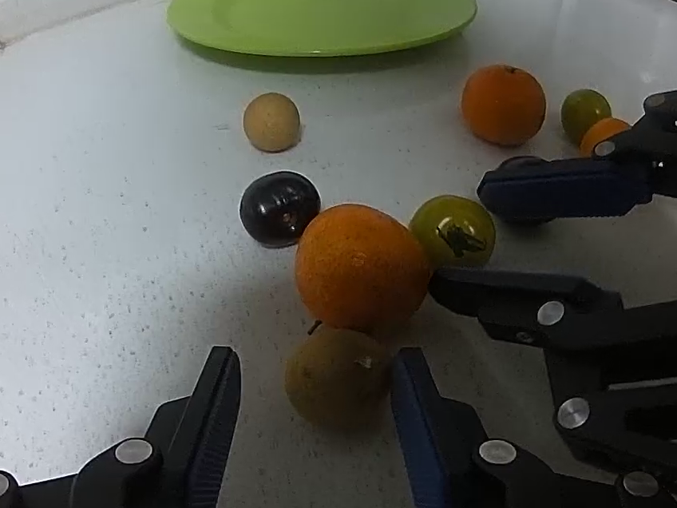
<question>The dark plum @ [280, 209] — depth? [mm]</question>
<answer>Estimated at 164 millimetres.</answer>
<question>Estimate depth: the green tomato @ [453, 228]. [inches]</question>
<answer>5.8 inches, roughly.</answer>
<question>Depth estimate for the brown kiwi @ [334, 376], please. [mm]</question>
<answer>Roughly 115 millimetres from the viewpoint.</answer>
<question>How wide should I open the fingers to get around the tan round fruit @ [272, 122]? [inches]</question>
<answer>About 1.0 inches across.</answer>
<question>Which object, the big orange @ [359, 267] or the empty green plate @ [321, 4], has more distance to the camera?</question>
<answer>Farther: the empty green plate</answer>
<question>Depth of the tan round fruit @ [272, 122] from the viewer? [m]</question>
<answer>Around 0.205 metres.</answer>
